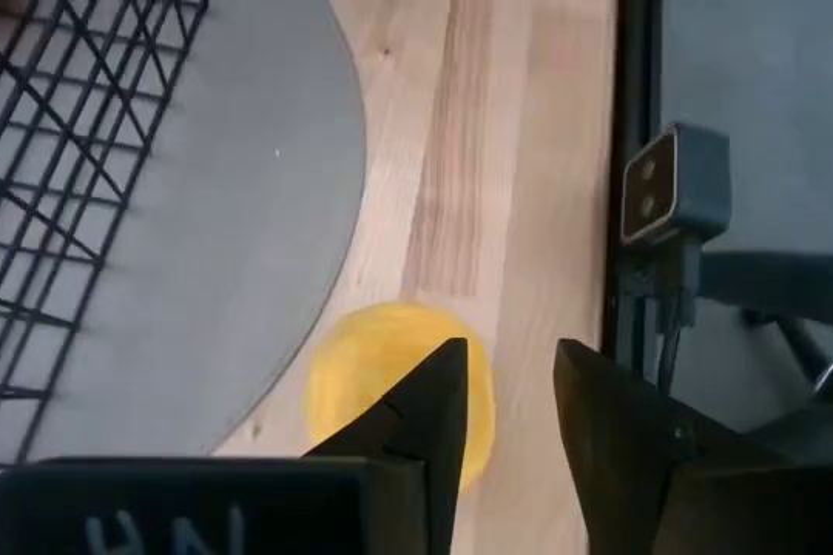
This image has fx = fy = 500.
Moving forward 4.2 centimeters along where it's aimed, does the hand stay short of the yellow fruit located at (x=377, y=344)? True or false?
true
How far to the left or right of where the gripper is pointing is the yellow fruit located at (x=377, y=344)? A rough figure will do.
4 centimeters left to line up with the yellow fruit located at (x=377, y=344).
